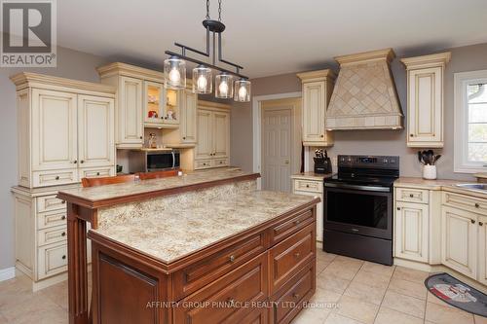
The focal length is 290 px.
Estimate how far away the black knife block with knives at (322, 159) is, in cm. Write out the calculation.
Edges: (322, 148), (322, 174)
True span ≈ 35.5 cm
Span in the image = 174 − 148 = 26 px
Depth = focal length × true span ÷ span in the image = 290 × 35.5 ÷ 26 = 396.0 cm
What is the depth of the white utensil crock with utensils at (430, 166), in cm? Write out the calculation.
Edges: (429, 149), (429, 179)
True span ≈ 36.4 cm
Span in the image = 179 − 149 = 30 px
Depth = focal length × true span ÷ span in the image = 290 × 36.4 ÷ 30 = 351.9 cm
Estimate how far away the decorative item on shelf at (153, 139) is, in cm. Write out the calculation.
Edges: (152, 132), (152, 148)
True span ≈ 23.4 cm
Span in the image = 148 − 132 = 16 px
Depth = focal length × true span ÷ span in the image = 290 × 23.4 ÷ 16 = 424.1 cm
